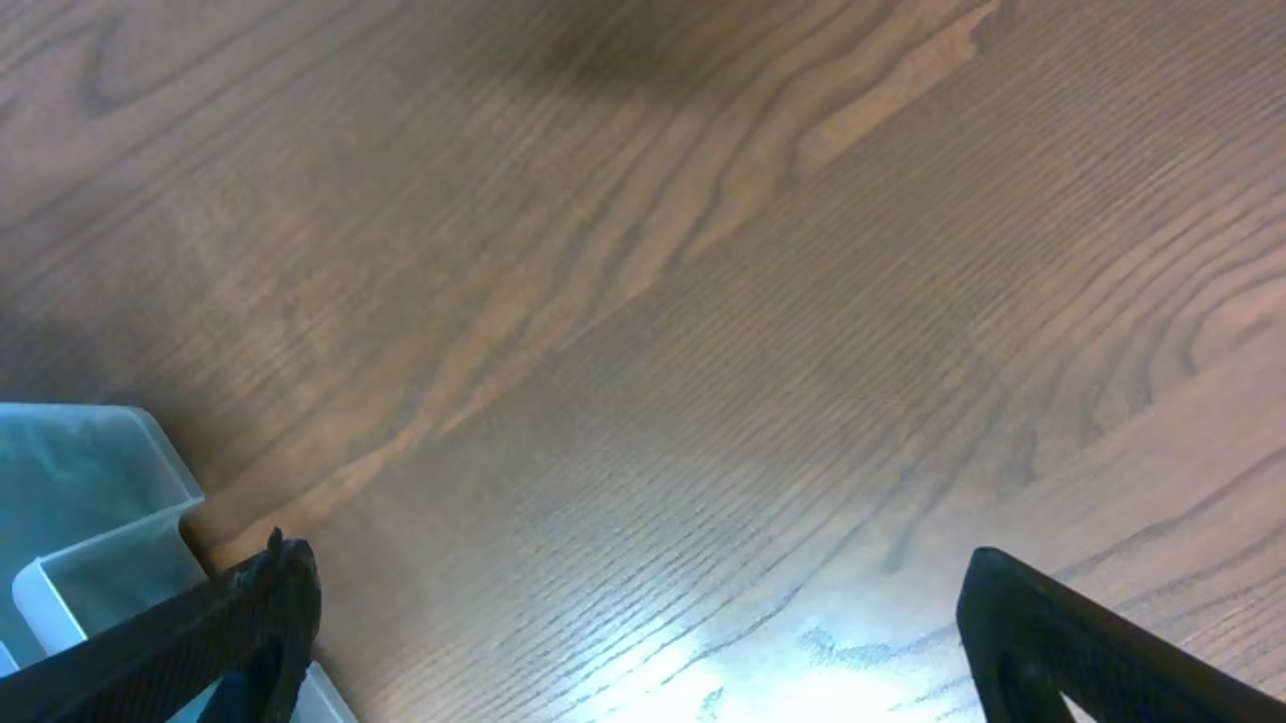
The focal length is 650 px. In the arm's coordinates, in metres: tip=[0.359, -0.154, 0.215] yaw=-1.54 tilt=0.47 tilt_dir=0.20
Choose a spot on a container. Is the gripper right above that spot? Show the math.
Container: pixel (91, 523)
Spot straight below the gripper: (678, 444)
Offset right in the picture ≈ -0.254 m
Offset up in the picture ≈ -0.032 m
Picture right, in the arm's axes = (cos(yaw), sin(yaw)) = (cos(-1.54), sin(-1.54)) = (0.031, -1.000)
Picture up, in the arm's axes = (-sin(yaw), cos(yaw)) = (1.000, 0.031)
Move = offset right × picture right + offset up × picture up = -0.254 × (0.031, -1.000) + (-0.032) × (1.000, 0.031) = (-0.040, 0.253) m
New position = tip + move = (0.359, -0.154) + (-0.040, 0.253) = (0.319, 0.099) m
Length of the move = √((-0.040)² + 0.253²) = 0.256 m
Lined up (within 0.02 m)? 0.256 ≥ 0.02, so no
